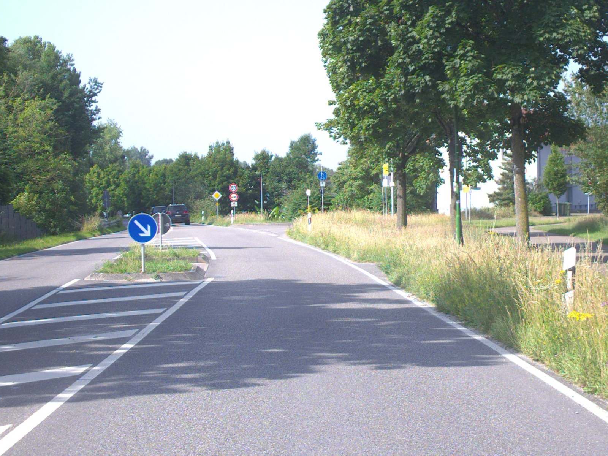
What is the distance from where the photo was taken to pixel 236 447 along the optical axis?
841 centimetres

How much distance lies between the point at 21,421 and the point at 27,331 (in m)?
6.76

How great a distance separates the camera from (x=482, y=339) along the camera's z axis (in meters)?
15.4

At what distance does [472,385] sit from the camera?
37.1ft

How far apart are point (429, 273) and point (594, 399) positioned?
11671mm

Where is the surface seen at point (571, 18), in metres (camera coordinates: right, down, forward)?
(5.06, -3.94, 24.59)

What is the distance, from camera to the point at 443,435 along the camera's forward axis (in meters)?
8.78

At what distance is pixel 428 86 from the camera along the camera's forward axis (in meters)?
26.5

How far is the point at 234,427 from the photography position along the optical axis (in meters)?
9.11

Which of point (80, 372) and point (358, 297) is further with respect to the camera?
point (358, 297)

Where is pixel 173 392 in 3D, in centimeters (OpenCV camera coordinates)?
(-108, 136, 1084)

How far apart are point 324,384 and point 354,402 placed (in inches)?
43.9

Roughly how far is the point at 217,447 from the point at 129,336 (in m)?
7.20

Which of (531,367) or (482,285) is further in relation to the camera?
(482,285)

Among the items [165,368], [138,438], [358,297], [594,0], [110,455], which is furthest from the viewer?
[594,0]

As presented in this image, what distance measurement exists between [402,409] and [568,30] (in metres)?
15.9

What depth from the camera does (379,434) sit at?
8768 mm

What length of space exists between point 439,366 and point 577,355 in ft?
5.12

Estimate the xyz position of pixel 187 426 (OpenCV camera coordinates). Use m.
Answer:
(-0.82, 1.39, 9.20)

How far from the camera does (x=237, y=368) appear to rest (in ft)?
40.8

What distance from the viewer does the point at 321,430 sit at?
8989 mm

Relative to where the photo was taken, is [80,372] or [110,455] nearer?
[110,455]

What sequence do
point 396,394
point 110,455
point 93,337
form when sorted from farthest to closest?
point 93,337
point 396,394
point 110,455
